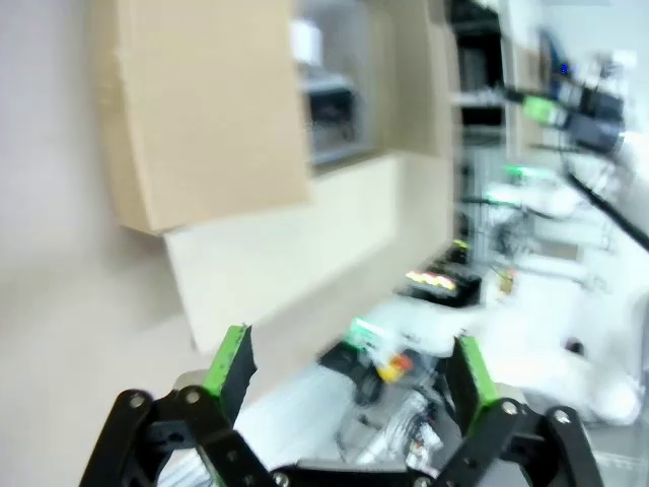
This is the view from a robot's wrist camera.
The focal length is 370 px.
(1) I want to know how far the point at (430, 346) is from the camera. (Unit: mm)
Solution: 831 mm
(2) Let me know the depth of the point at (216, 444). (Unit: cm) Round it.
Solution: 8 cm
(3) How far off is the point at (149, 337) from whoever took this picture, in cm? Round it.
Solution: 38 cm
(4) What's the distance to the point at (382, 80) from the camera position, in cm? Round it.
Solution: 50 cm
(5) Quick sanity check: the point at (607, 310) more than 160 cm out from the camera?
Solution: yes
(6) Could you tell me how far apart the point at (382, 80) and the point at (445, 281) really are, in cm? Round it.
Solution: 207 cm
